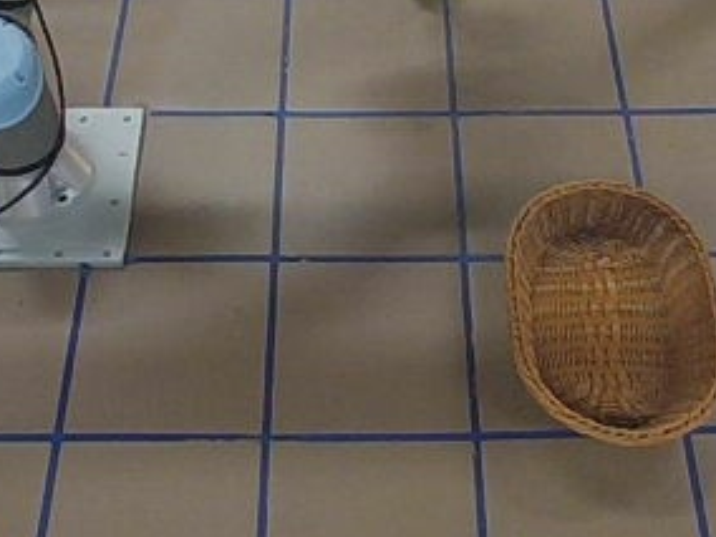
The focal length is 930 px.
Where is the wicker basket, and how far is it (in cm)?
(631, 351), 109.4 cm
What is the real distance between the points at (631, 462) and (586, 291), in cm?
21.5
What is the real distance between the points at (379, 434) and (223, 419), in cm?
18.2
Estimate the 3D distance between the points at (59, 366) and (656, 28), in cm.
96.7
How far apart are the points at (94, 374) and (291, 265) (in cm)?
27.3
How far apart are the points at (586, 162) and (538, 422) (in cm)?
39.1
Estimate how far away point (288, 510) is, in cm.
102.0
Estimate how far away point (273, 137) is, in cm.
127.3
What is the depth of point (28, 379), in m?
1.101
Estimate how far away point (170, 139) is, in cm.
127.7
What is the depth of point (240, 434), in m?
1.064
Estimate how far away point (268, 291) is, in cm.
115.6
